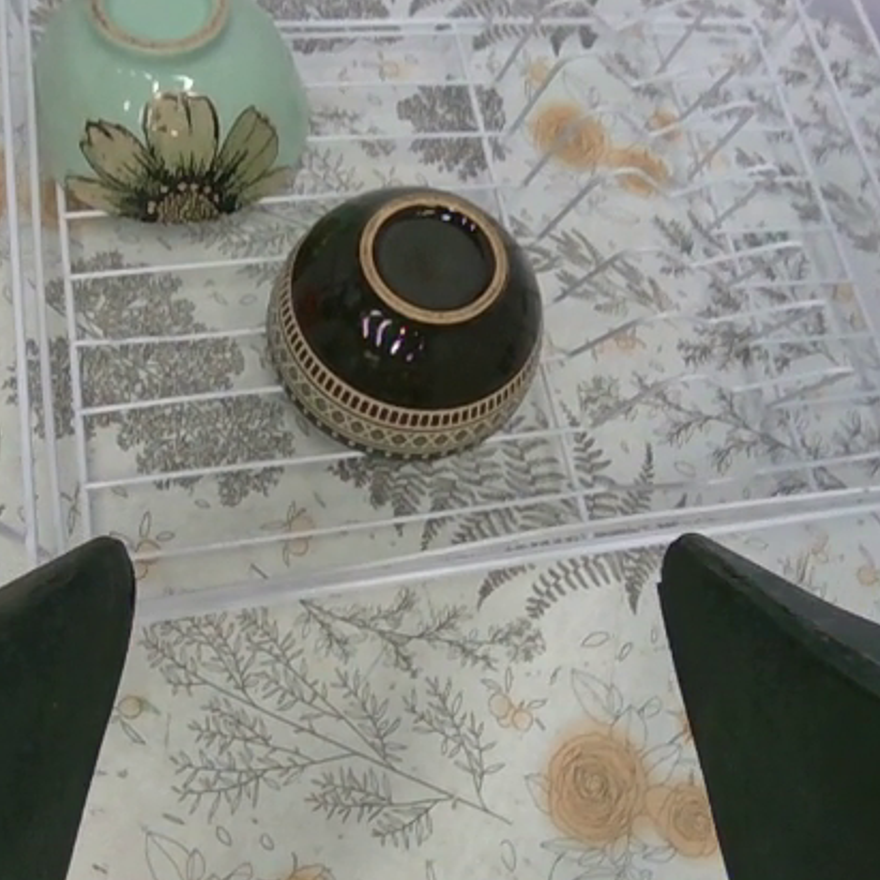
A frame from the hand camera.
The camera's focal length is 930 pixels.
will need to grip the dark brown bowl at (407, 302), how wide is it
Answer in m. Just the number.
0.103
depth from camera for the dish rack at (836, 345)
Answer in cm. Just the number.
45.9
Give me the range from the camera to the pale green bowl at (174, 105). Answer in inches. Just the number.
13.9
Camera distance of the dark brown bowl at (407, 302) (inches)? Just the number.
12.7
